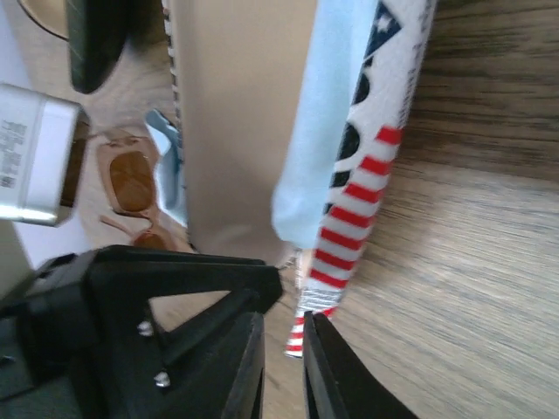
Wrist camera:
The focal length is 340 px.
[INFO] viewer distance to pixel (466, 89): 10 cm
[INFO] range to pixel (35, 407): 9 cm
[INFO] direct distance pixel (440, 230)–pixel (35, 407): 14 cm
[INFO] pixel (379, 316) z distance from camera: 16 cm
[INFO] proximity winner pixel (532, 66) vs pixel (440, 291): pixel (532, 66)
[INFO] Distance (pixel (532, 66), pixel (52, 276)): 16 cm
[INFO] pixel (440, 230) camera depth: 12 cm
